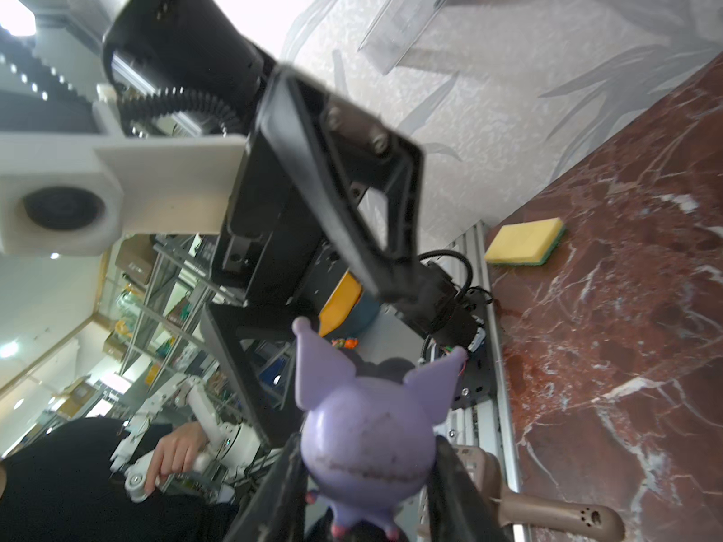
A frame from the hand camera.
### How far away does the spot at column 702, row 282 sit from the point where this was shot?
Approximately 10.5 inches.

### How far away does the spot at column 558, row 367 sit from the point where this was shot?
Approximately 12.9 inches.

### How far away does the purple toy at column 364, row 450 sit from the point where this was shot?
Approximately 2.8 inches.

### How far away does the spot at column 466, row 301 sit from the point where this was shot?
Approximately 19.9 inches.

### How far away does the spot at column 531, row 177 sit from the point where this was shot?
Approximately 24.2 inches.

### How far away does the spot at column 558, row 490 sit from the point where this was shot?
Approximately 10.2 inches.

